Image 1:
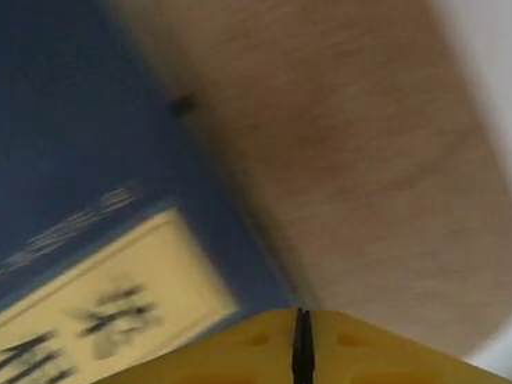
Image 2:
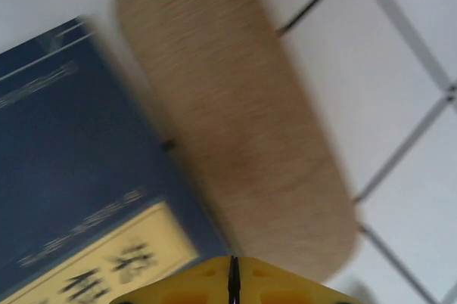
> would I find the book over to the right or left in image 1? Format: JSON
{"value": "left"}
